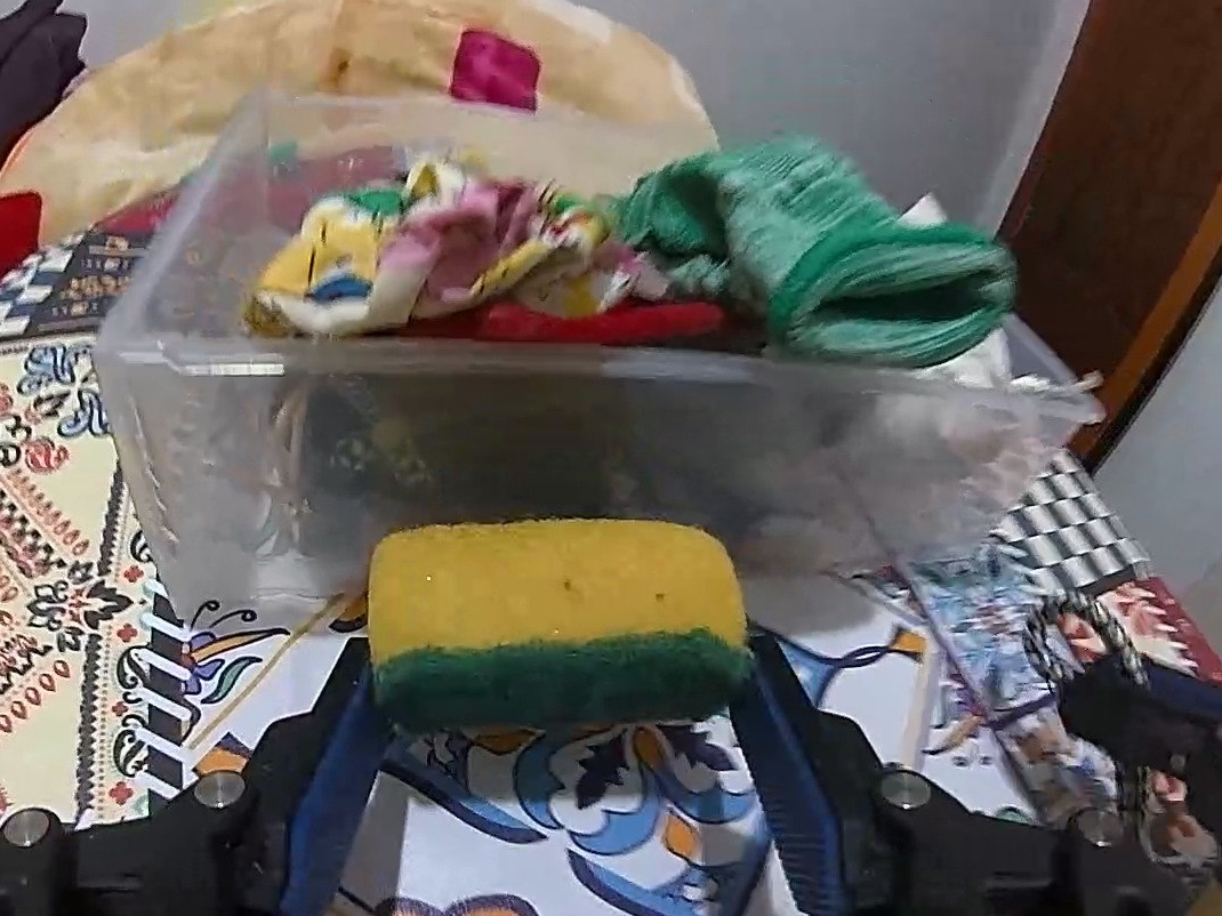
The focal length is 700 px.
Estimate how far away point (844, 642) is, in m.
0.183
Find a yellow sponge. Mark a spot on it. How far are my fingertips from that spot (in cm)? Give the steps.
Where the fingertips would meet: pixel (564, 657), depth ≈ 13.1 cm
Yellow sponge: pixel (522, 621), depth ≈ 10.4 cm
Forward = object depth − fingertip depth = 10.4 − 13.1 = -2.7 cm
Right of the fingertips ≈ -0.6 cm
Down from the fingertips ≈ -1.3 cm
Distance = √(forward² + right² + down²) = √((-2.7)² + (-0.6)² + (-1.3)²) = 3.1 cm
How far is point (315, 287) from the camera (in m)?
0.101
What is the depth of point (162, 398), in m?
0.103
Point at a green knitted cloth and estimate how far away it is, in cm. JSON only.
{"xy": [777, 230], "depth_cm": 12.7}
